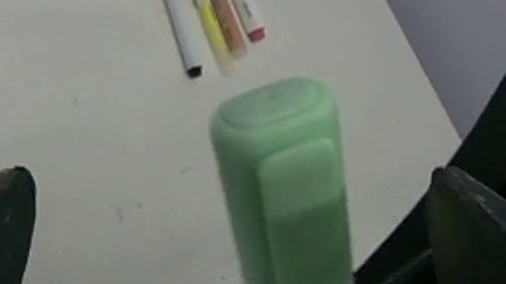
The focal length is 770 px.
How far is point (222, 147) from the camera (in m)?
0.131
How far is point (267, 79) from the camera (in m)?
0.570
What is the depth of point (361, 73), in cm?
69.1
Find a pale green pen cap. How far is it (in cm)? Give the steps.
Location: (273, 134)
Edges: (229, 208), (344, 182)
Size in pixels = √((344 − 229)² + (208 − 182)²) = 118 px
True size ≈ 2.1 cm
Distance from the camera = focal length × true size / size in pixels = 770 × 2.1 / 118 = 13.7 cm
